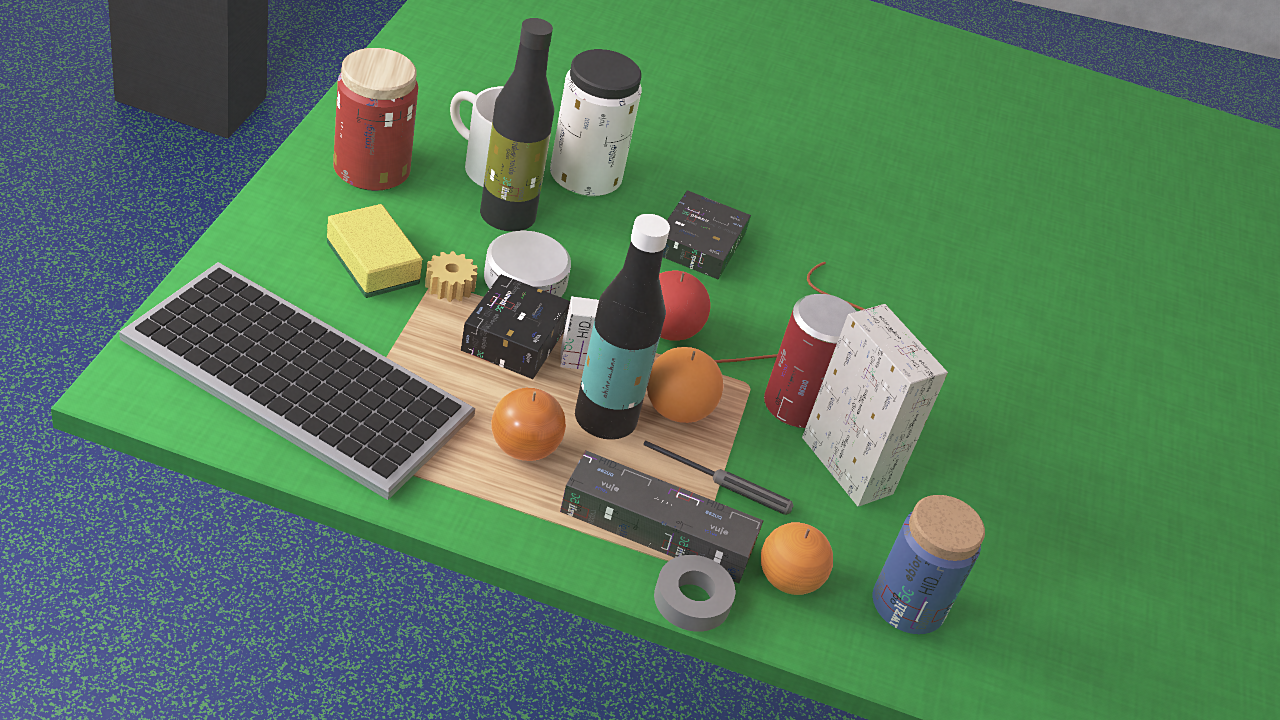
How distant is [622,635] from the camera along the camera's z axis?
222.9 centimetres

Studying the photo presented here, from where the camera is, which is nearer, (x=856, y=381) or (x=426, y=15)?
(x=856, y=381)

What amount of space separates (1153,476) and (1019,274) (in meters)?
0.303

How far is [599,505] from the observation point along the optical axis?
1.302 metres

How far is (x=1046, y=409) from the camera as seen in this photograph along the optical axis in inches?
60.78

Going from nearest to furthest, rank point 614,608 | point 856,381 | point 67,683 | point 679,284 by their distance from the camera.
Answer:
point 614,608
point 856,381
point 679,284
point 67,683

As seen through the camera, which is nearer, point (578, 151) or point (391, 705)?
point (578, 151)

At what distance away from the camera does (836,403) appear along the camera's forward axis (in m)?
1.387

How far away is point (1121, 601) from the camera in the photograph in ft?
4.503

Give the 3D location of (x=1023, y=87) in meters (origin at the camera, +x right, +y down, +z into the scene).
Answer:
(0.506, -0.360, 2.001)

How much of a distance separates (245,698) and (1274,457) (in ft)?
4.351

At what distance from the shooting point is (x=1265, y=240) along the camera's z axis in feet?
6.045

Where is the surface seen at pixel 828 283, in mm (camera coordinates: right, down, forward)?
(202, -82, 1627)

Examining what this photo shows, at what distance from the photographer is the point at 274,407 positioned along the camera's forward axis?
1330 mm

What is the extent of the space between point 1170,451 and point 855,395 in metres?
0.389

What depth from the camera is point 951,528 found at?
4.061 ft

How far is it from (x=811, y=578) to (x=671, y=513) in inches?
5.14
